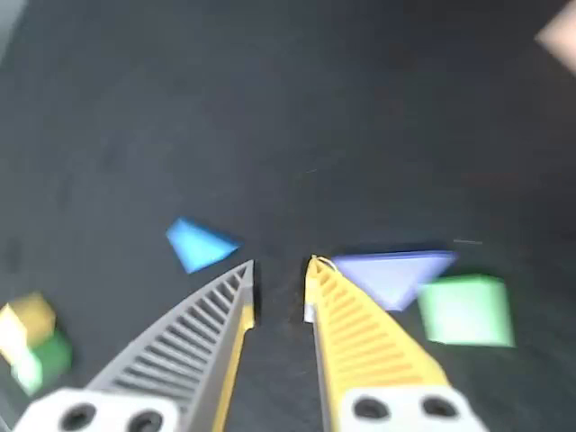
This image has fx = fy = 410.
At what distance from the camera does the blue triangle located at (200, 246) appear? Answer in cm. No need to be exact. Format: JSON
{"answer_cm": 28}
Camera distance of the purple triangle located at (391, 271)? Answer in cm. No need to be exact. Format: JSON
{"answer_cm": 23}
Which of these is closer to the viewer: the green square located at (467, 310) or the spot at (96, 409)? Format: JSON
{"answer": "spot at (96, 409)"}
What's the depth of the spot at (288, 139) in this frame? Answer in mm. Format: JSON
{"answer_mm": 241}
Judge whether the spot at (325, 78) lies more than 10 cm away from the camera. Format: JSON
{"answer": true}
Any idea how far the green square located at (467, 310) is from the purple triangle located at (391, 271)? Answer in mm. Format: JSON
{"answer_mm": 43}
